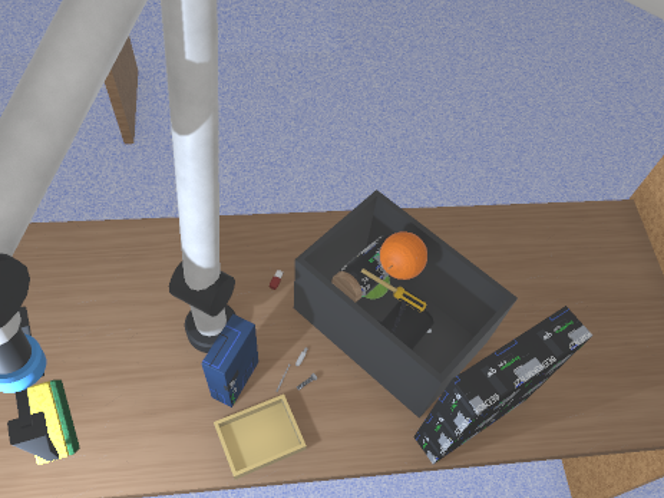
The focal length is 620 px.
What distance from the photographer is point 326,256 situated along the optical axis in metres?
1.068

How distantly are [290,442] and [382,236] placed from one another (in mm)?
387

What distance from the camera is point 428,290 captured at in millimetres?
1146

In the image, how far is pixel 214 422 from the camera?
0.991 meters

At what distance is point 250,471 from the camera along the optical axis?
96.2cm

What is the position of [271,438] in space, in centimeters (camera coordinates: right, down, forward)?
(-9.9, 31.1, 100.2)

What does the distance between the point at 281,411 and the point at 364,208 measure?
36.9 centimetres

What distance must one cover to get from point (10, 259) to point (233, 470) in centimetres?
57.6

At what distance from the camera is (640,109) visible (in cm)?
244.8

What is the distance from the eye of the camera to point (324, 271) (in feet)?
3.653

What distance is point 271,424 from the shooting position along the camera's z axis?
39.97 inches

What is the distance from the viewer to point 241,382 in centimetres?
101.9

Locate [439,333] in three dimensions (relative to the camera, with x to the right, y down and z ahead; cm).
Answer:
(19.6, 15.5, 112.7)

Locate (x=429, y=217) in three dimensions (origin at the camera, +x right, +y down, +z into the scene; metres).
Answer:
(0.198, -0.062, 1.272)

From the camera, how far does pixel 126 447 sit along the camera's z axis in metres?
0.983
